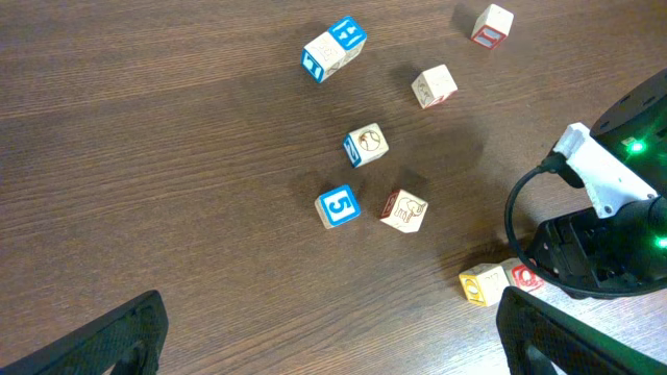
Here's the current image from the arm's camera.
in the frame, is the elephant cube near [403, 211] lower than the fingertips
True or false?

false

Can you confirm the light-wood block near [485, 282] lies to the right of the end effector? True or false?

true

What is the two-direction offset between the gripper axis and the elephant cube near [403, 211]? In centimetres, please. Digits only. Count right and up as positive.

6.4, -8.6

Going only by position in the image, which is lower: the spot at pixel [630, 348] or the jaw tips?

the spot at pixel [630, 348]

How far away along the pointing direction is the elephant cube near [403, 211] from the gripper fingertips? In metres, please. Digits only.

0.203

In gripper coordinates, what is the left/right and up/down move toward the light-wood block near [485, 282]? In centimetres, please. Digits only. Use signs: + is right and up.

14.1, -14.6

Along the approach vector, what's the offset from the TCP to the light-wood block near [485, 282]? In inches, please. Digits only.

6.8

